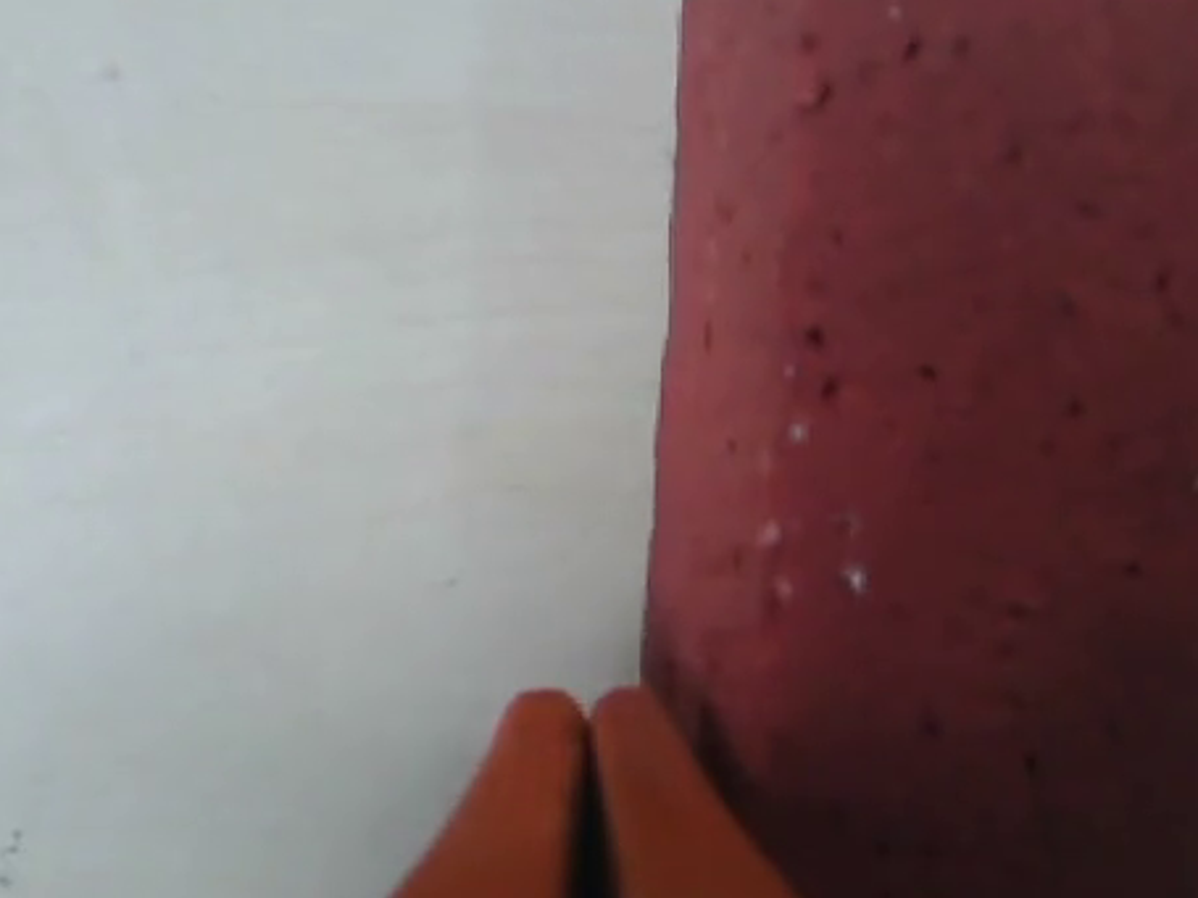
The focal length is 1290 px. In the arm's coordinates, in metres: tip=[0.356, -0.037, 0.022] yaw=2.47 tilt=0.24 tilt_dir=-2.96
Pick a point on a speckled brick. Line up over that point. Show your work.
Speckled brick: at (1036, 599)
Where the gripper would land: (545, 680)
Gap right in the picture ≈ 0.031 m
Gap up in the picture ≈ 0.023 m
Picture right, in the arm's axes = (cos(yaw), sin(yaw)) = (cos(2.47), sin(2.47)) = (-0.783, 0.622)
Picture up, in the arm's axes = (-sin(yaw), cos(yaw)) = (-0.622, -0.783)
Move = gap right × picture right + gap up × picture up = 0.031 × (-0.783, 0.622) + 0.023 × (-0.622, -0.783) = (-0.039, 0.001) m
Goal = tip + move = (0.356, -0.037) + (-0.039, 0.001) = (0.317, -0.036) m
Distance to move = √((-0.039)² + 0.001²) = 0.039 m
Lined up before the move (within 0.02 m)? 0.039 ≥ 0.02, so no
